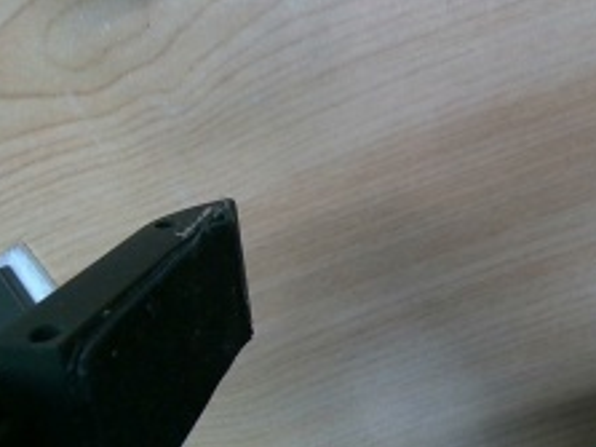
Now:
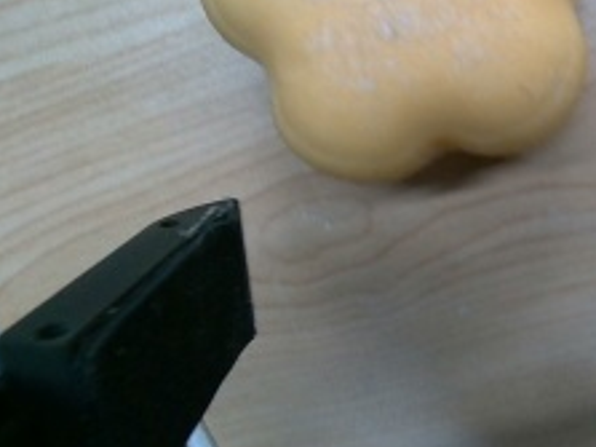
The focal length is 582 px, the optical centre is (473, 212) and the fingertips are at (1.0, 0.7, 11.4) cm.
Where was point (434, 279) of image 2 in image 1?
[222, 69]
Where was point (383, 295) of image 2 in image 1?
[175, 93]
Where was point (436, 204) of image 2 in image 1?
out of view
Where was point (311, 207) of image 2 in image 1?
[86, 8]
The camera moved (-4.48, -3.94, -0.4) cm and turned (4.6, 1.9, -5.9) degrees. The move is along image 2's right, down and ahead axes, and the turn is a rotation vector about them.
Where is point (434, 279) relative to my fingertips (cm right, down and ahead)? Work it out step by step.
Match in image 1: (222, 69)
Lens distortion: small
Corrected for the turn = (222, 69) rotated by (-4.6, -1.9, 5.9) degrees = (217, 90)
Shift in x = 217 - 434 = -217 px
Pixels from centre = 217 - 473 = -256 px
Depth = (focal length * move right - pixels from centre * move ahead) / shift = (582 * (-4.48) - (-256) * (-0.4)) / (-217) = (-2607.36 - 102.4) / (-217) = -2709.76 / (-217) = 12.5 cm
Right of the camera = (x - centre x) * depth / focal length = (434 - 473) * 12.5 / 582 = -0.8 cm
Down from the camera = (y - centre y) * depth / focal length = (279 - 212) * 12.5 / 582 = 1.4 cm
Offset = (right, down, depth) - fingertips = (-0.8, 1.4, 12.5) - (1.0, 0.7, 11.4) = (-1.8, 0.7, 1.1) cm
Would closing now pinch that exact spot? maybe
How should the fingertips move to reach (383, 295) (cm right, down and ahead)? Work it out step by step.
Match in image 1: (175, 93)
Lens distortion: small
Corrected for the turn = (175, 93) rotated by (-4.6, -1.9, 5.9) degrees = (167, 108)
Shift in x = 167 - 383 = -216 px
Pixels from centre = 167 - 473 = -306 px
Depth = (focal length * move right - pixels from centre * move ahead) / shift = (582 * (-4.48) - (-306) * (-0.4)) / (-216) = (-2607.36 - 122.4) / (-216) = -2729.76 / (-216) = 12.6 cm
Right of the camera = (x - centre x) * depth / focal length = (383 - 473) * 12.6 / 582 = -1.9 cm
Down from the camera = (y - centre y) * depth / focal length = (295 - 212) * 12.6 / 582 = 1.8 cm
Offset = (right, down, depth) - fingertips = (-1.9, 1.8, 12.6) - (1.0, 0.7, 11.4) = (-2.9, 1.1, 1.2) cm
Would closing now pinch that exact spot? maybe
